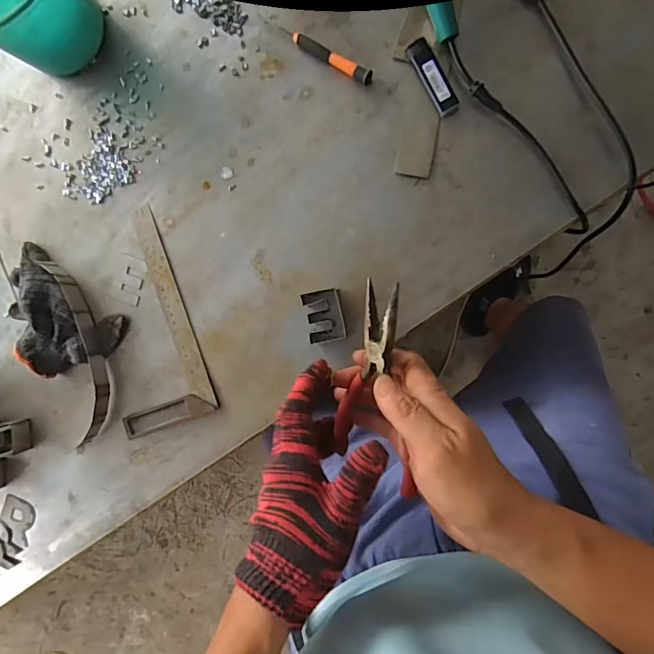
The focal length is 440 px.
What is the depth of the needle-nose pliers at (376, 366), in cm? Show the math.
Edges: (395, 283), (412, 497)
Real size across the line of sight ≈ 16.3 cm
Size in the image = √((412 − 395)² + (497 − 283)²) = 215 px
Distance = focal length × real size / size in the image = 440 × 16.3 / 215 = 33.4 cm
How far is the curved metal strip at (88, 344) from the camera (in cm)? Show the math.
Edges: (54, 261), (92, 439)
Real size across the line of sight ≈ 21.2 cm
Size in the image = √((92 − 54)² + (439 − 261)²) = 182 px
Distance = focal length × real size / size in the image = 440 × 21.2 / 182 = 51.3 cm
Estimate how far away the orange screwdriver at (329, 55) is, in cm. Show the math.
Edges: (286, 33), (372, 80)
Real size across the line of sight ≈ 10.5 cm
Size in the image = √((372 − 286)² + (80 − 33)²) = 98 px
Distance = focal length × real size / size in the image = 440 × 10.5 / 98 = 47.1 cm
